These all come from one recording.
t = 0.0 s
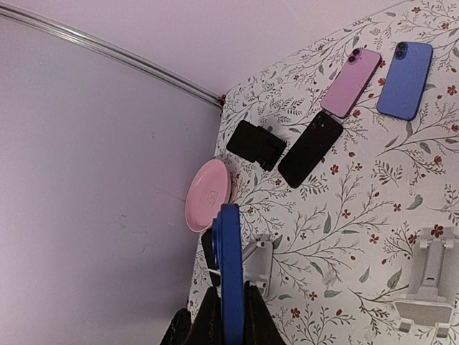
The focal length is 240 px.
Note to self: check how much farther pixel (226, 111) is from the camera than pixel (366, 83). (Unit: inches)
15

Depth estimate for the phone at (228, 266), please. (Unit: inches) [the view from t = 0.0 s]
3

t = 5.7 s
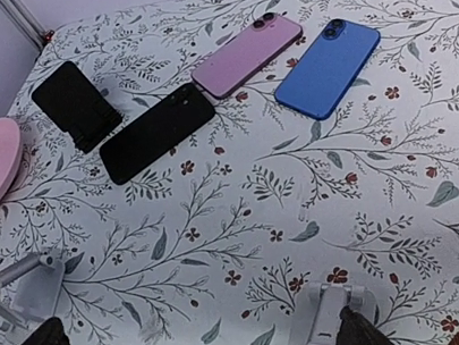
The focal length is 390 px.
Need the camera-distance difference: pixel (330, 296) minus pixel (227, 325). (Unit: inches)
-2

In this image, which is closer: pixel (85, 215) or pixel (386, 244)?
pixel (386, 244)

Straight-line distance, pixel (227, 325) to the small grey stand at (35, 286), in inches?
9

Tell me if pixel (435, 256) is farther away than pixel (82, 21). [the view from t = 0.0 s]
no

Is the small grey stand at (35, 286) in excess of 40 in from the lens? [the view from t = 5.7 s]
no

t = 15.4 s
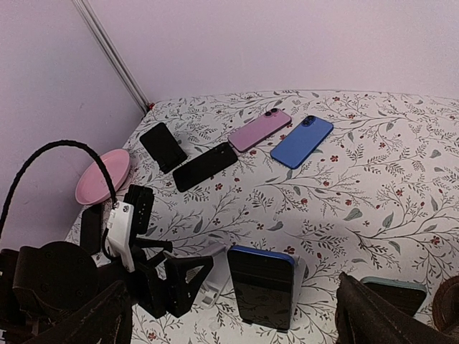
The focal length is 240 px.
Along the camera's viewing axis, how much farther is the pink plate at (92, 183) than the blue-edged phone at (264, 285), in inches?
16

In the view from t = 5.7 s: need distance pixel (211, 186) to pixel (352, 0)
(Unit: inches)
12

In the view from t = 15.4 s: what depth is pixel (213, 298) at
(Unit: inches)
14

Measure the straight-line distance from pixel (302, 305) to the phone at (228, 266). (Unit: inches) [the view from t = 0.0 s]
14

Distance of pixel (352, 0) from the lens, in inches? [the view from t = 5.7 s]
18

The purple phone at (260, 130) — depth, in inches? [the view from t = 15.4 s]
22

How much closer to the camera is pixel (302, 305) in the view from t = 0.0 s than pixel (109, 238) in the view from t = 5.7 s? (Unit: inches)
2

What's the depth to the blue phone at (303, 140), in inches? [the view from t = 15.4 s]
19

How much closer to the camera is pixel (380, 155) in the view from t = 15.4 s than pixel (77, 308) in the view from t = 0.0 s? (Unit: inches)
3

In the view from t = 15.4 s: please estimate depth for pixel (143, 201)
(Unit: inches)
10

